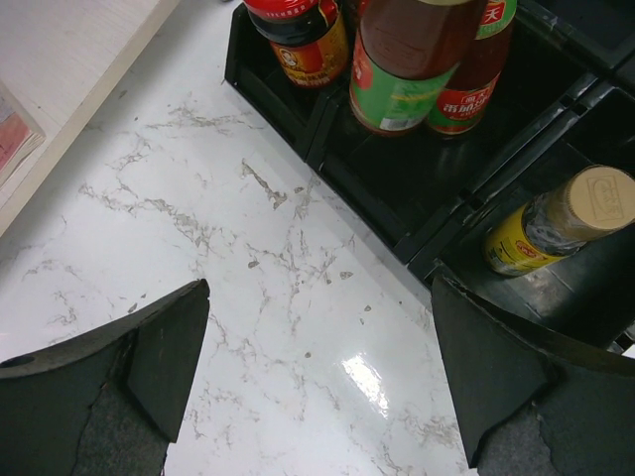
Q1. Camera view: the red sauce bottle at pixel [413, 42] left or right of the gripper?
A1. Right

Q2. In the photo, does the yellow cap at pixel [600, 193] appear to the left of the hand? Return a boolean.
A2. False

Q3. How much more forward travel do the fingers need to be level with the yellow cap at pixel [600, 193] (millimeters)? No need to be exact.
A3. 37 mm

